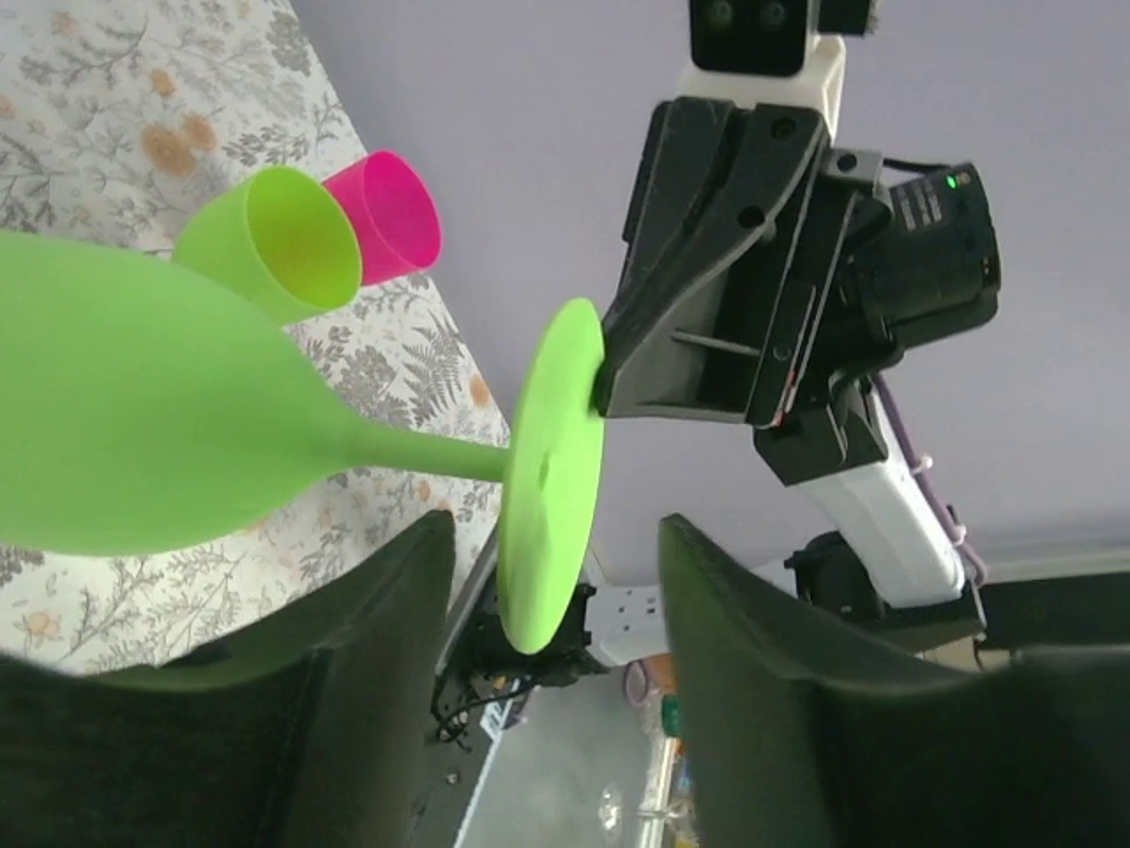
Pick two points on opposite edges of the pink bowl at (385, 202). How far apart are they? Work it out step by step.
True size ≈ 8.1 cm
Opposite edges: (366, 158), (409, 272)
Size in the image = √((409 - 366)² + (272 - 158)²) = 122 px
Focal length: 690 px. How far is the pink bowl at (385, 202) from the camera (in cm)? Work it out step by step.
Depth = focal length · true size / size in the image = 690 · 8.1 / 122 = 45.8 cm
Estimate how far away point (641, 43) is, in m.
0.660
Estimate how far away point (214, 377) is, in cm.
14.7
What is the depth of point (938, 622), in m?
0.472
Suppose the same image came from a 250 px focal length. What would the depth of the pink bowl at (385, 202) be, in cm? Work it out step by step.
Depth = focal length · true size / size in the image = 250 · 8.1 / 122 = 16.6 cm
